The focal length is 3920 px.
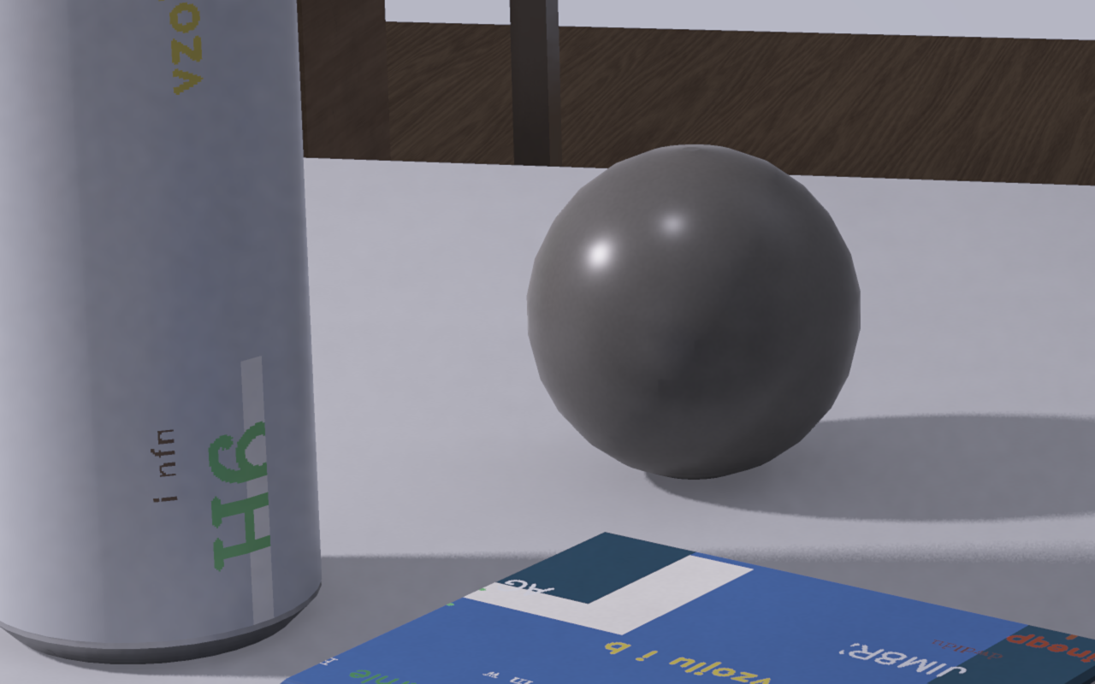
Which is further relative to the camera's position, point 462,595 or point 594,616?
point 462,595

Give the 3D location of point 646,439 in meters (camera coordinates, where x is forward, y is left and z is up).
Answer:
(0.649, -0.016, -0.016)

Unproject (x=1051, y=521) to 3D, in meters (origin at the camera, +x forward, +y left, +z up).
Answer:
(0.643, -0.083, -0.029)

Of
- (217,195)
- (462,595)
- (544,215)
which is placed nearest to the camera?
(217,195)

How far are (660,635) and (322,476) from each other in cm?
16.8

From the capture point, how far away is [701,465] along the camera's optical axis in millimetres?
654

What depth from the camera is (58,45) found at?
0.56 m

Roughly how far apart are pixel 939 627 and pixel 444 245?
321mm

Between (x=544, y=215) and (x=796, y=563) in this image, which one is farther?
(x=544, y=215)

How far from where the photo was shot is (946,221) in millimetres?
833

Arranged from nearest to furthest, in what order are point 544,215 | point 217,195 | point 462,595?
point 217,195 < point 462,595 < point 544,215

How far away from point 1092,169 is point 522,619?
385.4cm

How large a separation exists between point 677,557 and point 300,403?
75 mm

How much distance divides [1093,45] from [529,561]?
4397 millimetres

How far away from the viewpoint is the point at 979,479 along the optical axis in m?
0.67

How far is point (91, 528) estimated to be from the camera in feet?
1.90

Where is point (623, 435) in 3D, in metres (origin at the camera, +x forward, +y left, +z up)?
(0.650, -0.013, -0.016)

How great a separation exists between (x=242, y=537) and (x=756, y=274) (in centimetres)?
10.4

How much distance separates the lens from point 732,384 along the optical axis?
64.0 centimetres

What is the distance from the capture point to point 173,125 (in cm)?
56.5

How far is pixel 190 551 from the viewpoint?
1.911ft

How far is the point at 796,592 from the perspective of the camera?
53.2 cm

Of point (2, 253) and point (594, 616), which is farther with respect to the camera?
point (2, 253)
